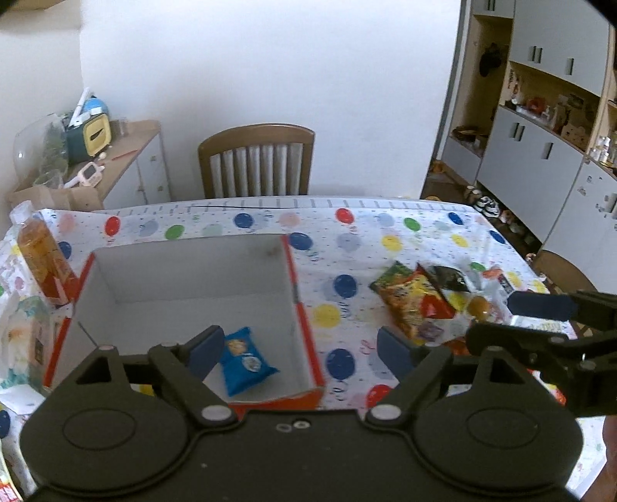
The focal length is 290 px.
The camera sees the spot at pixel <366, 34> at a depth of 86 cm.
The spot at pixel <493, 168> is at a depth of 208 cm.
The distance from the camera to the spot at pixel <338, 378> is 34 cm.
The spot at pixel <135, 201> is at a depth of 81 cm.
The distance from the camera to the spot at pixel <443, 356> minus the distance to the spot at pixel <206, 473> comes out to 4 cm.
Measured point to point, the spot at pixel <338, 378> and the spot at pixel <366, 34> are 120 cm apart.
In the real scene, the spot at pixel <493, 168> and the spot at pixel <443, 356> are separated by 275 cm, point to point.
